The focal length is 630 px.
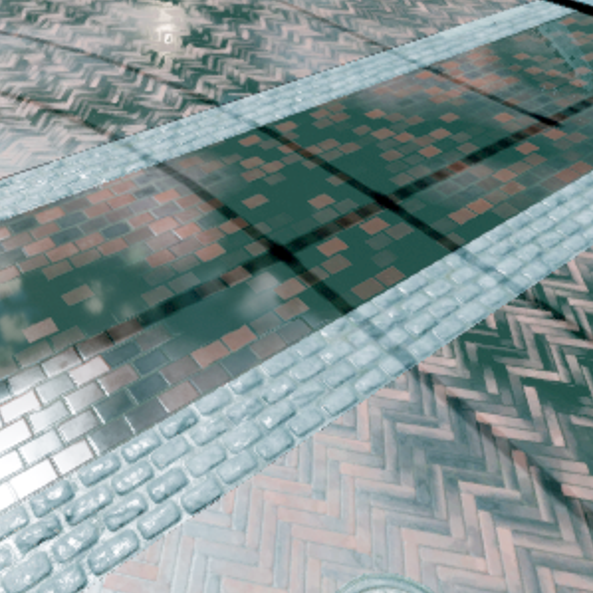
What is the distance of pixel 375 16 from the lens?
375 inches

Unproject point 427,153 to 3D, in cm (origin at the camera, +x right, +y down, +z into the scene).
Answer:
(134, -154, 689)

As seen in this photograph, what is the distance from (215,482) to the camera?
13.1ft

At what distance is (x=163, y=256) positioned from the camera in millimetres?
5271

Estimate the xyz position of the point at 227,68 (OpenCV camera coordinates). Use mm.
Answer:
(-884, -2949, 7836)

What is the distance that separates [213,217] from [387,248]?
154 cm

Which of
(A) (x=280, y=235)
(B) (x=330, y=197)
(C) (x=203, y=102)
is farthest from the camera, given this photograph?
(C) (x=203, y=102)

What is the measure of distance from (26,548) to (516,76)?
25.4 feet

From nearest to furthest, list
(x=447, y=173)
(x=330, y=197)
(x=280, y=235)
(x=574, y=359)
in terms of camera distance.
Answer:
(x=574, y=359)
(x=280, y=235)
(x=330, y=197)
(x=447, y=173)

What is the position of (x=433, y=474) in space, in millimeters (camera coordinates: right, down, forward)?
(774, 1032, 4299)

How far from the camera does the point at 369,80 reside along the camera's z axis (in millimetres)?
7985

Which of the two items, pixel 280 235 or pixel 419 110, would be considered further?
pixel 419 110

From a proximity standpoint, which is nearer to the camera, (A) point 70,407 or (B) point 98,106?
(A) point 70,407

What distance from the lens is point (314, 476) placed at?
163 inches

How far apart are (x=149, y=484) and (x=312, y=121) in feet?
15.0

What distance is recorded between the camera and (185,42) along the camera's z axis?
8289 mm

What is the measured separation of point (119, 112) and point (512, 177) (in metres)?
4.20

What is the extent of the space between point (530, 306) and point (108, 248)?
11.2 feet

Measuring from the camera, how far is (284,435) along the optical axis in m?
4.30

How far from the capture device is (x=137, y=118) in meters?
6.76

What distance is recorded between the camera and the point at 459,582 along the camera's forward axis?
389cm

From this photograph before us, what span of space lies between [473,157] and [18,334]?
488cm

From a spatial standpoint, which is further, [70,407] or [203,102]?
[203,102]
